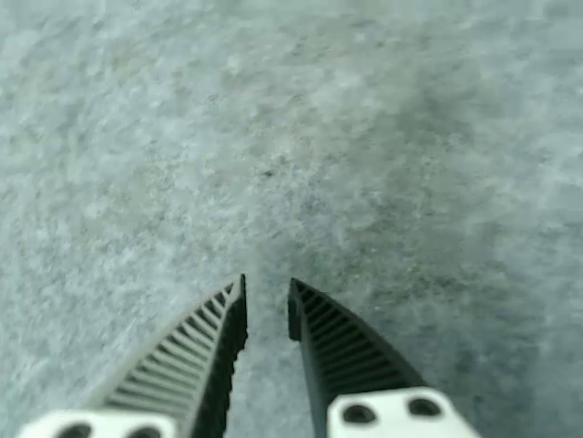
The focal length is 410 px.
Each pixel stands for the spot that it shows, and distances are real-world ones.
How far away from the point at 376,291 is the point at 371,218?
2.6cm

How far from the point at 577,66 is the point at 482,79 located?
33 mm

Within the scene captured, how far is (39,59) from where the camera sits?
19.3 cm

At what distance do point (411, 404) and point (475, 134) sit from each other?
0.106 metres

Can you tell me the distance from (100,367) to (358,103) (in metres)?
0.140

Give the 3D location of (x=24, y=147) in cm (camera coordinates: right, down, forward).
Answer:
(-11.8, -3.2, 18.4)

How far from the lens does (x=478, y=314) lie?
0.136m

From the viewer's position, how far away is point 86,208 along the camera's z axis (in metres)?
0.171

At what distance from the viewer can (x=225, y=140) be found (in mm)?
167

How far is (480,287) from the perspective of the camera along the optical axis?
5.41 inches

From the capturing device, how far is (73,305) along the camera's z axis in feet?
0.536

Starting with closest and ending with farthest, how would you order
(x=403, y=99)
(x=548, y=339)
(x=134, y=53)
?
1. (x=548, y=339)
2. (x=403, y=99)
3. (x=134, y=53)

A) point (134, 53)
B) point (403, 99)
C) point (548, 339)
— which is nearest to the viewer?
point (548, 339)

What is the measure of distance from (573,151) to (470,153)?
3.3 centimetres

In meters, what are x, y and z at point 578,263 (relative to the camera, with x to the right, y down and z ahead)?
(0.094, 0.014, 0.134)

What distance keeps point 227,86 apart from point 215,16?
34 millimetres

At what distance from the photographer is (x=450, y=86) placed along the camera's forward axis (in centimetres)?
15.4

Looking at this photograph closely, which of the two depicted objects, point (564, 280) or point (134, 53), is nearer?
point (564, 280)

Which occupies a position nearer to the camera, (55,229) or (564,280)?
(564,280)

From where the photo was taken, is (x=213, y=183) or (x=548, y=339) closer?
(x=548, y=339)

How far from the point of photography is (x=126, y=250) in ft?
0.539

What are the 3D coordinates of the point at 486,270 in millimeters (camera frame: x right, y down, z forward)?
(66, 17, 138)

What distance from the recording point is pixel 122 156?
174 millimetres
